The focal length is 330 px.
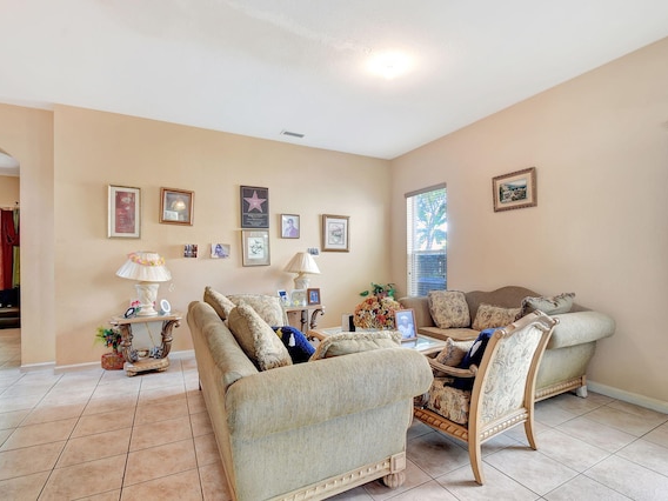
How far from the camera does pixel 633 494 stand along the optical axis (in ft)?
5.45

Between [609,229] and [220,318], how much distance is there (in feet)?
11.0

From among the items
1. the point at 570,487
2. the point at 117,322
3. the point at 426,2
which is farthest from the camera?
the point at 117,322

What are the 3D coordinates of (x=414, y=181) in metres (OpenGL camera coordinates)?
(1.25, 1.06, -5.08)

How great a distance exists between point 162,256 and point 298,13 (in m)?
3.08

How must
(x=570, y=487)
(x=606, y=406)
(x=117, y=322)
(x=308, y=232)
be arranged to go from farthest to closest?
(x=308, y=232) → (x=117, y=322) → (x=606, y=406) → (x=570, y=487)

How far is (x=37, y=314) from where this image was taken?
382 cm

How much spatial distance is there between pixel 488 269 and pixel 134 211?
423 cm

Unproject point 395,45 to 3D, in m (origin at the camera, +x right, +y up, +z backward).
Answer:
(0.48, 1.59, -2.56)

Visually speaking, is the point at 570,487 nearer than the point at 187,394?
Yes

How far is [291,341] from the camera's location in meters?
2.08

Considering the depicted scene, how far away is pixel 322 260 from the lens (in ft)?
16.5

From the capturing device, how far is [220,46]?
2612mm

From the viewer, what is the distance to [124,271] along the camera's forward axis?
3.52m

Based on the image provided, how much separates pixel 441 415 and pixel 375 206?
394 centimetres

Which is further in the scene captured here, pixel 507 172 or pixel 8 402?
pixel 507 172

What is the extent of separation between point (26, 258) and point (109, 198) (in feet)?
3.59

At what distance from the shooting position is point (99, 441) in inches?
91.1

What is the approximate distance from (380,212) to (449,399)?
3.94 metres

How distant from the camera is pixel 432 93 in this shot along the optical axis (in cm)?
330

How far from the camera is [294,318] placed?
177 inches

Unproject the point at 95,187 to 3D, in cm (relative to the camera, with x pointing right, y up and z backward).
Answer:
(-267, 71, -384)

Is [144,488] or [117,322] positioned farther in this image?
[117,322]
